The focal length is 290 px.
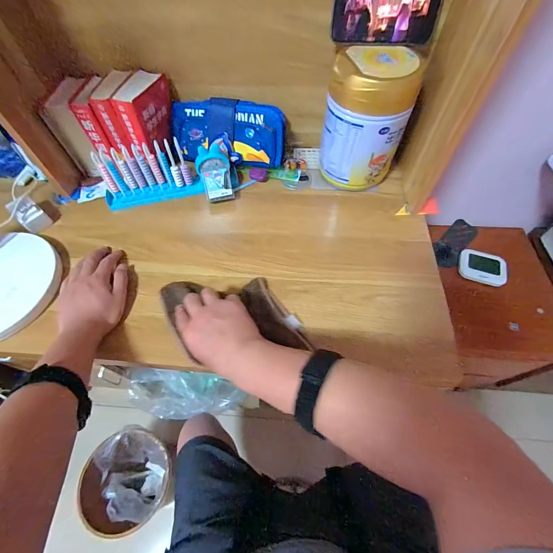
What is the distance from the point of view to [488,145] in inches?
42.04

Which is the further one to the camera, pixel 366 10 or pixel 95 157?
pixel 95 157

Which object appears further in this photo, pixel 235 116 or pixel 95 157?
pixel 235 116

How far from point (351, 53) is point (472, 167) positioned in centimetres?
95.5

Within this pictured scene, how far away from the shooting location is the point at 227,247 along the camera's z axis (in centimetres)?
47.4

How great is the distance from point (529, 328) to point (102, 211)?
3.184ft

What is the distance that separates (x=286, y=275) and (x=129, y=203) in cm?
33.3

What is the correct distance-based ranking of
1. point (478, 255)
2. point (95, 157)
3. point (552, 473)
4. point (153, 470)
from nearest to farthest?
point (95, 157)
point (478, 255)
point (153, 470)
point (552, 473)

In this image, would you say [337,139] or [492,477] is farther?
[337,139]

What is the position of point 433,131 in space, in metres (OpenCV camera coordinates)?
(0.239, -0.220, 0.444)

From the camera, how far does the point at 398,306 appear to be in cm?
40.5

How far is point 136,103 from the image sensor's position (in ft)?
1.482

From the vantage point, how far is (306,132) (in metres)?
0.656

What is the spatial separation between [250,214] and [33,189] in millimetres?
430

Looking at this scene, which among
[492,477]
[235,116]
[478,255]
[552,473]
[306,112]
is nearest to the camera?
[492,477]

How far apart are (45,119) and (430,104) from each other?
623mm

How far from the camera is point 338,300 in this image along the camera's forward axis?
1.399 ft

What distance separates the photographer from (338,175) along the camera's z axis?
51.9 cm

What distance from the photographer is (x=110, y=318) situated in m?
0.385

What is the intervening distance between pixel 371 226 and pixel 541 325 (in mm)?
523

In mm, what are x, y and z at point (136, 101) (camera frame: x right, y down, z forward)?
(-221, -277, 453)

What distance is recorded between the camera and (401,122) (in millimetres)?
438

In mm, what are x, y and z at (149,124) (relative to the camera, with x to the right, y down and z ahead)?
(-217, -260, 491)
